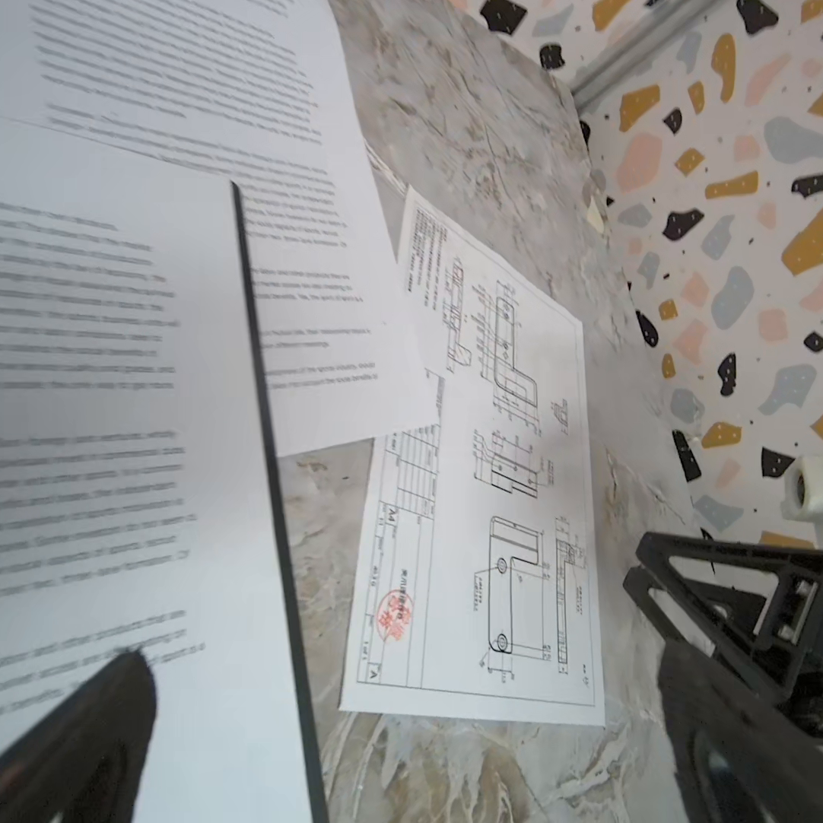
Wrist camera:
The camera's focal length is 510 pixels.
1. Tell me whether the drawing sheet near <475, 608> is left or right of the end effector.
Right.
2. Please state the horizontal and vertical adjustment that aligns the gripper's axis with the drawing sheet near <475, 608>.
4.1 cm to the right; 14.4 cm down.
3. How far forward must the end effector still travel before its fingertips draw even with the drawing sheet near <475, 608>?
Around 14.4 cm.
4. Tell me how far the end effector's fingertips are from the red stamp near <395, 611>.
Around 16.7 cm.
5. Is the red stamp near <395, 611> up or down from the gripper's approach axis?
Down.
